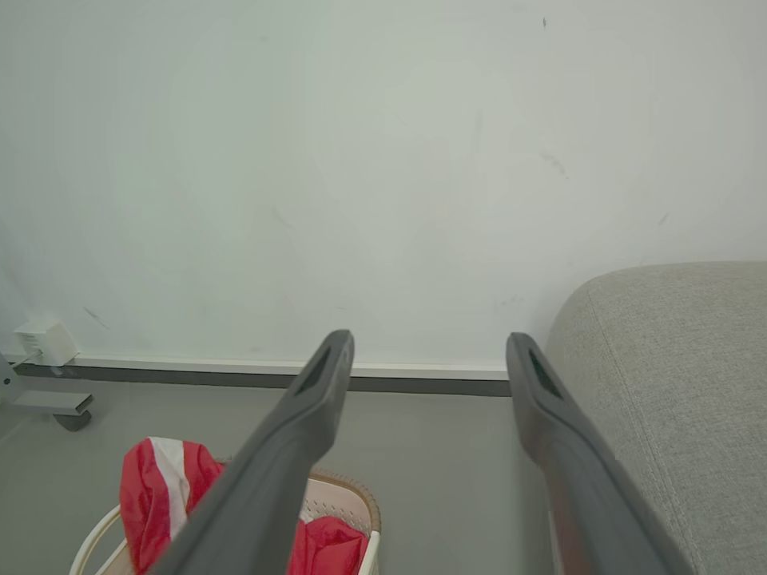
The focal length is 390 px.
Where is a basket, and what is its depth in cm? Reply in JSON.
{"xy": [338, 497], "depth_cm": 46.6}
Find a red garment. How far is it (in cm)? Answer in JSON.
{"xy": [171, 469], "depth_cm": 44.8}
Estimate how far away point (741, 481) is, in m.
0.213
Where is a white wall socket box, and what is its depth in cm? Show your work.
Pixel: (43, 336)
Opposite edges: (35, 320), (58, 365)
Span in pixels = sqrt((58 - 35)**2 + (365 - 320)**2) = 51 px
Physical span ~ 10.6 cm
Distance from the camera = focal length * physical span / span in pixels = 390 * 10.6 / 51 = 81.1 cm
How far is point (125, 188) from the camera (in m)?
0.629
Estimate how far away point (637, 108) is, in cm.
47.5
